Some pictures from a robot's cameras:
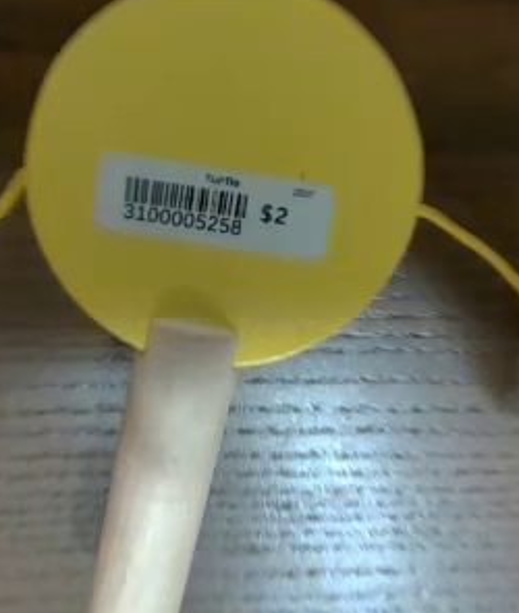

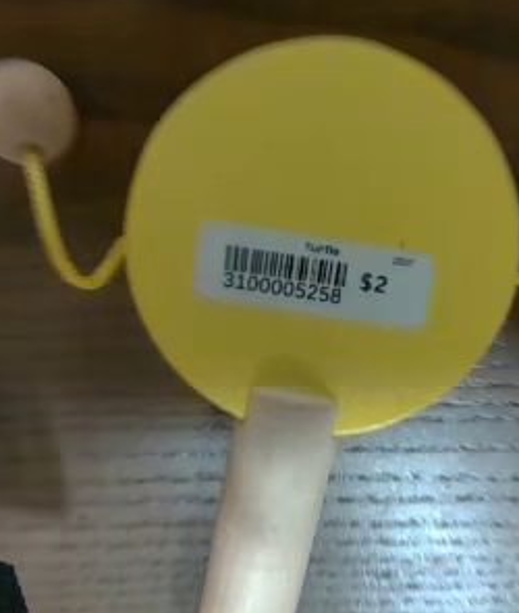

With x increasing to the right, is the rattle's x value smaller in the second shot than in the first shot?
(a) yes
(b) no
b
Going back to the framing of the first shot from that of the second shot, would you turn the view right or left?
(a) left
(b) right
b
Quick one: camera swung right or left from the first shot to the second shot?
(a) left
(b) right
a
